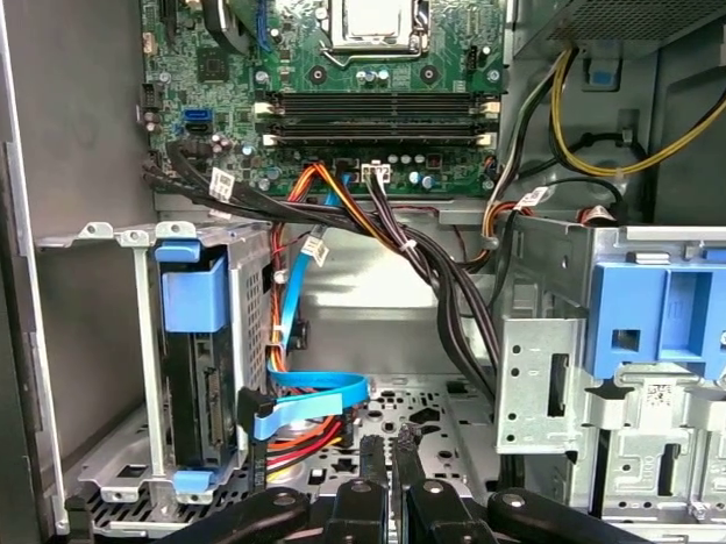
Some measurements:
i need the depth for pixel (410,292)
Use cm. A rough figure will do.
36
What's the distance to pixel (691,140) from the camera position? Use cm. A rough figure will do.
25
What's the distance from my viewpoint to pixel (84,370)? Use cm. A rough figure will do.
25
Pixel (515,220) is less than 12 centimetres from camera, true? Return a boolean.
False
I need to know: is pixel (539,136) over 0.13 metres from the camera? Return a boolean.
True
